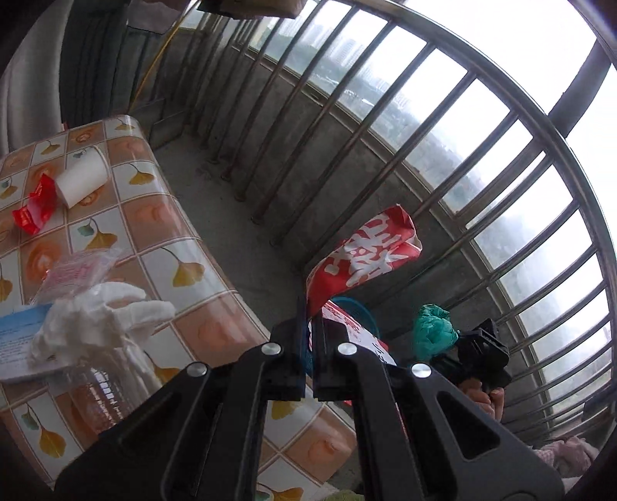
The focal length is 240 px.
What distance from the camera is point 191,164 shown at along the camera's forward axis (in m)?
1.074

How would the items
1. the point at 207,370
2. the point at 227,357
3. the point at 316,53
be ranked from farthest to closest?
the point at 316,53, the point at 227,357, the point at 207,370

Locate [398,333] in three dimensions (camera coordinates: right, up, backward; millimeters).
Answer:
(386, -381, -925)

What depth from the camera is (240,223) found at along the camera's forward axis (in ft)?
3.363

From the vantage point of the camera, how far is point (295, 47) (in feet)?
2.249

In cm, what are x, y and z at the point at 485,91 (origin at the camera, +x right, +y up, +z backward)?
(51.9, 45.5, -44.1)

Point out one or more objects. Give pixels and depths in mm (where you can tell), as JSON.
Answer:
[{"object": "red packet", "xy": [35, 204]}, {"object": "white paper cup", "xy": [81, 181]}, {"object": "tiled table", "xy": [162, 216], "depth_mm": 296}]

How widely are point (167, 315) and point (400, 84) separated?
0.748m

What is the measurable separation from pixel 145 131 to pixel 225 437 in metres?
1.271

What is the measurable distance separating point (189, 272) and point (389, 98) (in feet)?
2.215

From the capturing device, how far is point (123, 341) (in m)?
0.133

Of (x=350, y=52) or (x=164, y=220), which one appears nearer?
(x=164, y=220)

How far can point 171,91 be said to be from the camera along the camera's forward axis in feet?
3.773

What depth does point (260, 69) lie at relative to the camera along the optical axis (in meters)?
0.833

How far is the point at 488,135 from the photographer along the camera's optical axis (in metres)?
0.490

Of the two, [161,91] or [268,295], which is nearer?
[268,295]

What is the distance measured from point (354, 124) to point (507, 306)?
89.7 centimetres

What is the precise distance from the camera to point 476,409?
0.143 ft
